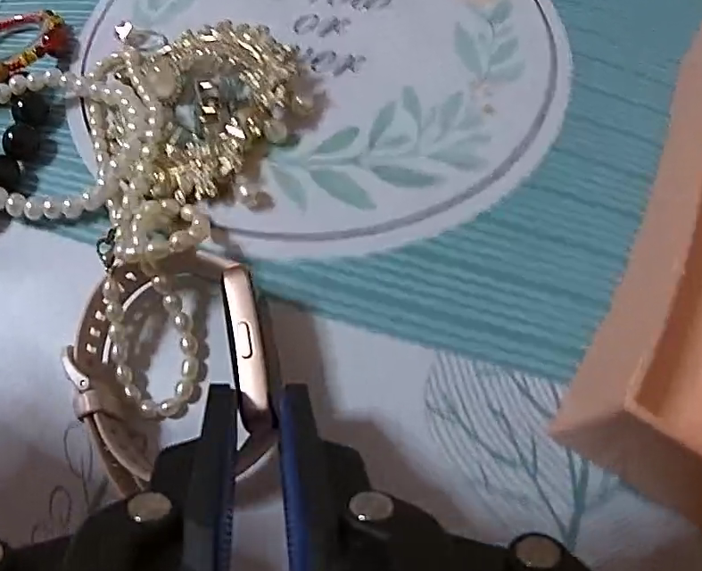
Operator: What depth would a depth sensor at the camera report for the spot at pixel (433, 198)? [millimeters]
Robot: 169 millimetres
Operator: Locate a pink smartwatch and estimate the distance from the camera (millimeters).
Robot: (245, 330), 142 millimetres
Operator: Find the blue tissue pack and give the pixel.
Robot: Not found
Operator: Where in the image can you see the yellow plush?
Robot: No yellow plush visible
